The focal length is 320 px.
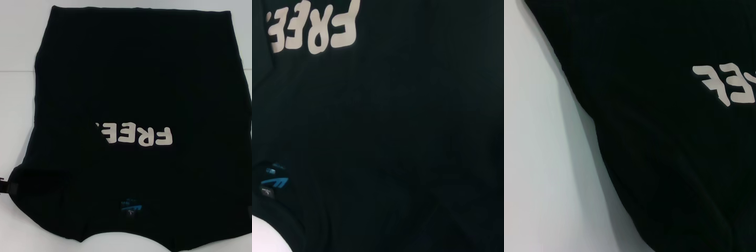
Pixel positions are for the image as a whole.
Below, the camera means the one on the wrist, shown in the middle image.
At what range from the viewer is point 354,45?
0.291 metres

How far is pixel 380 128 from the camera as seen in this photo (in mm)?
256

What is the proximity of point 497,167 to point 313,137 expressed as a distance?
175 mm

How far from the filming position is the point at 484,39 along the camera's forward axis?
21.2 cm

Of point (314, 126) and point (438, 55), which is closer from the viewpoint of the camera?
point (438, 55)

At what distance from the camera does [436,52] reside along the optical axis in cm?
23.4

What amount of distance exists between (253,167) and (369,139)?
0.562 ft

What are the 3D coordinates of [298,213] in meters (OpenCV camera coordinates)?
(-0.074, 0.082, 0.300)

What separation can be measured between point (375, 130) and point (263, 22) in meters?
0.239

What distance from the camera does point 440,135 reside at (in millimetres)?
221

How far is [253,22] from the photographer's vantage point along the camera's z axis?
415 millimetres

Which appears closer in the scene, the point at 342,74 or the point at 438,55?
the point at 438,55

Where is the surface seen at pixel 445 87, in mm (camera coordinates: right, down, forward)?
(48, -27, 225)

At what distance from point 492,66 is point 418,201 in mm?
103

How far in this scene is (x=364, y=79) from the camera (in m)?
0.276

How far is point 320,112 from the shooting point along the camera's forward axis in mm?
306

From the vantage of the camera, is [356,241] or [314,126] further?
[314,126]
